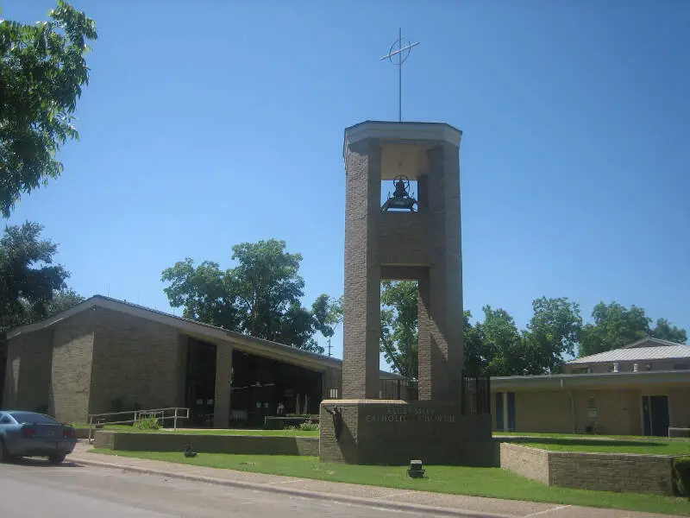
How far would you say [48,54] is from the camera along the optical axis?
33.2ft

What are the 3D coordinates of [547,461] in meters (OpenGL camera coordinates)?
(3.99, -3.99, -13.37)

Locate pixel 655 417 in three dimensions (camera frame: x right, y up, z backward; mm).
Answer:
(13345, -6812, -29188)

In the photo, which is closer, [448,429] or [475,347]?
[448,429]

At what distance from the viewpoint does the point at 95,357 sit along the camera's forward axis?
104 feet

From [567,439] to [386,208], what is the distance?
352 inches

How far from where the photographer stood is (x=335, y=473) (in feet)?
51.4

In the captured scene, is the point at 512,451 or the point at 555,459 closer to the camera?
the point at 555,459

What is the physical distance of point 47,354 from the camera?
35.5 metres

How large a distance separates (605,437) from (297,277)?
36.8 metres

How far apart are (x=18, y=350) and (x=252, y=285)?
2286 cm

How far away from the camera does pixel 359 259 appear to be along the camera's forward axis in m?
20.7

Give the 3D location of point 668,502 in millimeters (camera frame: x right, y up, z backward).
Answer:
(5410, -4056, -11328)

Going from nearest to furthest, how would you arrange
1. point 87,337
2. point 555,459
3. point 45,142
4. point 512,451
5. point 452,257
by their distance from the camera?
1. point 45,142
2. point 555,459
3. point 512,451
4. point 452,257
5. point 87,337

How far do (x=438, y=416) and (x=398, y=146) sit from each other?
841cm

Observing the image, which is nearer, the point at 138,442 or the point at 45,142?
the point at 45,142

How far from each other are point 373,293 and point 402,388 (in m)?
3.67

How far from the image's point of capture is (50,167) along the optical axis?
1104 cm

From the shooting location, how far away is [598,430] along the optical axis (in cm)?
3025

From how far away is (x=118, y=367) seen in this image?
106 ft

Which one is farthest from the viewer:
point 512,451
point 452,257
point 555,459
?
point 452,257

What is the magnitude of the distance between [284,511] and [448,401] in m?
9.54

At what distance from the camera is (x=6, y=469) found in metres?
16.0
